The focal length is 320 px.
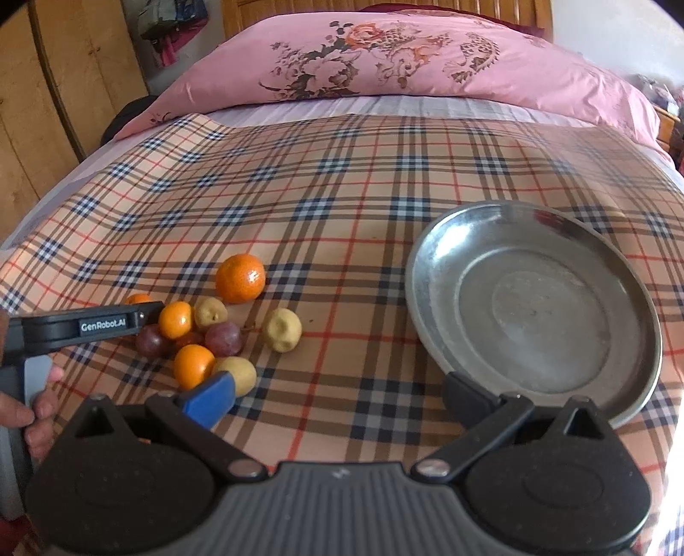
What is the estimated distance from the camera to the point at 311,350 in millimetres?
216

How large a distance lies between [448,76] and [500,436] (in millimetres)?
769

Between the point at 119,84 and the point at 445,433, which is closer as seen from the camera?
the point at 445,433

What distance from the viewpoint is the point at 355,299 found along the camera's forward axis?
0.239 m

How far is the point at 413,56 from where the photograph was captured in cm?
56.4

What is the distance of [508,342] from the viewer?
0.198 m

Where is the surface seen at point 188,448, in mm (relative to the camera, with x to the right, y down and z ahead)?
(-35, 34, 62)

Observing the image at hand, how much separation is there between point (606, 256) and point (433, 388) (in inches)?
7.96

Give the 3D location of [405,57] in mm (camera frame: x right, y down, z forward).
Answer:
(145, -557, 566)

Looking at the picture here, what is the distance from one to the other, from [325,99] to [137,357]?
27.85 inches

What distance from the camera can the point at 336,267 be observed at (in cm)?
26.5

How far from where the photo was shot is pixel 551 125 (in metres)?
0.437

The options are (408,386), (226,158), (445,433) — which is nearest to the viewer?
(445,433)

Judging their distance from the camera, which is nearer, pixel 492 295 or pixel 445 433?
pixel 445 433

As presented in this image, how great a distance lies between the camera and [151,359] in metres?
0.229

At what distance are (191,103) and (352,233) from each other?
0.757 m

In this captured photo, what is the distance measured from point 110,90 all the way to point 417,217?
2.298 meters

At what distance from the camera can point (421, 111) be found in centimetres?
53.9

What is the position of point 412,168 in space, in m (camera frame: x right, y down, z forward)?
(0.084, -0.156, 0.350)

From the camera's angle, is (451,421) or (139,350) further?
(139,350)

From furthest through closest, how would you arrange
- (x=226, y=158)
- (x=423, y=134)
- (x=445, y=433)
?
1. (x=226, y=158)
2. (x=423, y=134)
3. (x=445, y=433)

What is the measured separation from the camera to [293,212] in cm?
32.6

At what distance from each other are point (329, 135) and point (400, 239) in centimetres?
27.0
